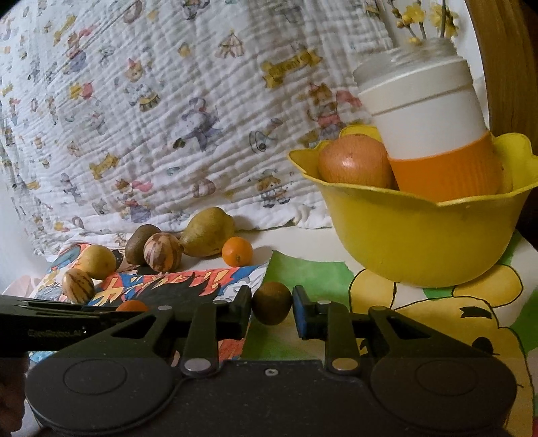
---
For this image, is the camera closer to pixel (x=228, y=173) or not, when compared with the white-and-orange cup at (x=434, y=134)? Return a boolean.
false
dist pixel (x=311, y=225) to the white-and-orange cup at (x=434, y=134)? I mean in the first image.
Straight line: 19.4 centimetres.
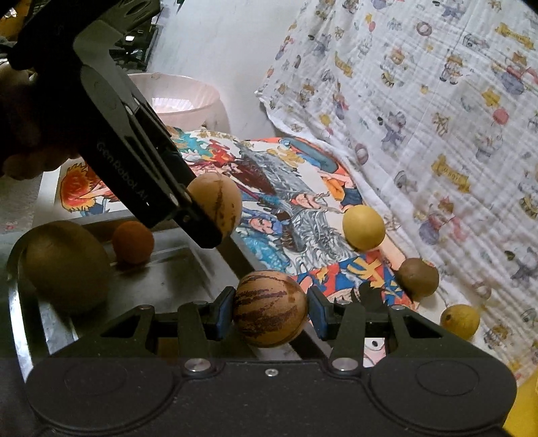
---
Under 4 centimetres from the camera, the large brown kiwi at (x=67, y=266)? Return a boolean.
false
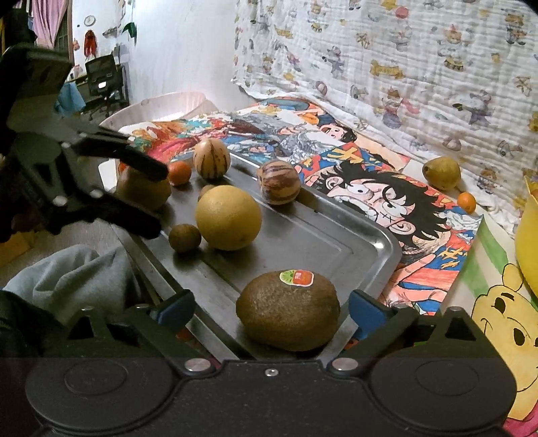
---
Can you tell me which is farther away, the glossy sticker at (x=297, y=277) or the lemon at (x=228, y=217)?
The lemon is farther.
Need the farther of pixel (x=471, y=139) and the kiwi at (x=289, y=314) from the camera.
I'd go with pixel (x=471, y=139).
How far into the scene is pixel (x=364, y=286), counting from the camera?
Around 19.6 centimetres.
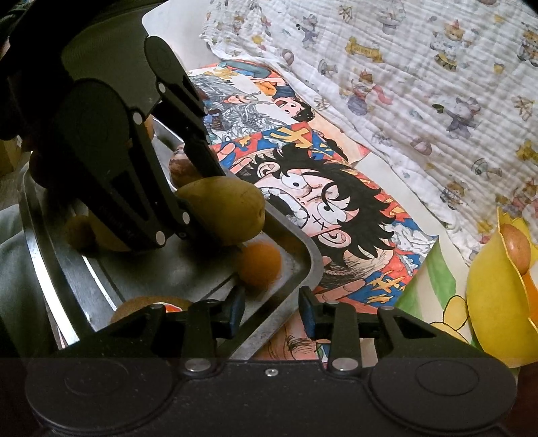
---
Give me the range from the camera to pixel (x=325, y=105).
About 39.6 centimetres from the camera.
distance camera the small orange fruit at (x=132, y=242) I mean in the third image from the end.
It's about 16.2 centimetres away.
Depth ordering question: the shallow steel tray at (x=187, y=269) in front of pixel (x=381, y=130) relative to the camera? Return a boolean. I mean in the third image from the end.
true
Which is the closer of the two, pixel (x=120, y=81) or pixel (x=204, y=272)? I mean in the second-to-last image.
Pixel (x=204, y=272), it seems.
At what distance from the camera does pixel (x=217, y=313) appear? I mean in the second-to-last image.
That's 17.7 centimetres.
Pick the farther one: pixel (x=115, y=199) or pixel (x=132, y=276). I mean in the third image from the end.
It would be pixel (x=115, y=199).
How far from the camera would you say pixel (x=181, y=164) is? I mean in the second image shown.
Maybe 21.0 centimetres.
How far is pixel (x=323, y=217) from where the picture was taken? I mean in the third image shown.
26.8 centimetres or so.
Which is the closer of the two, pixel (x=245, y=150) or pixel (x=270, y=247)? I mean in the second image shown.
The closer one is pixel (x=270, y=247).
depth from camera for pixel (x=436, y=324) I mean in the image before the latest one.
Depth: 6.8 centimetres.
